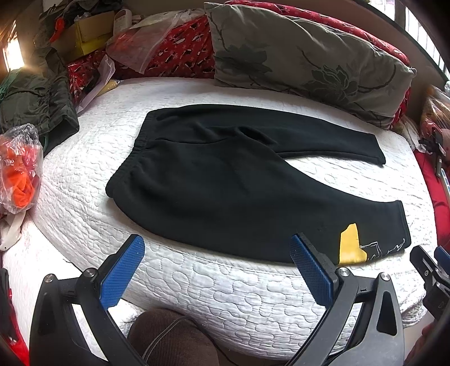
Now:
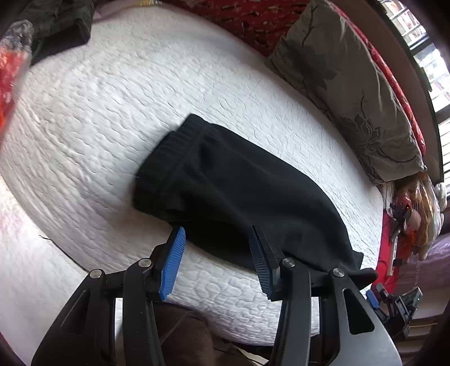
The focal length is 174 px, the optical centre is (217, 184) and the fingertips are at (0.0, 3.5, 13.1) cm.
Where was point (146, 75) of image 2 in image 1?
[114, 135]
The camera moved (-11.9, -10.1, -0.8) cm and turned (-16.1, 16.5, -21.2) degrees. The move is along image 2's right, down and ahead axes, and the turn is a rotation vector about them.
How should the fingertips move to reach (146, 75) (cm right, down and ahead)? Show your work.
Match in image 1: (114, 135)
Lens distortion: too large to triangulate
Depth by eye ≈ 20.4 cm
Right of the camera ≈ -10.4 cm
Down from the camera ≈ -16.1 cm
Offset = (right, down, depth) − fingertips = (-10.4, -16.1, 20.4) − (0.0, 3.5, 13.1) = (-10.4, -19.6, 7.3) cm
Between the fingers? no
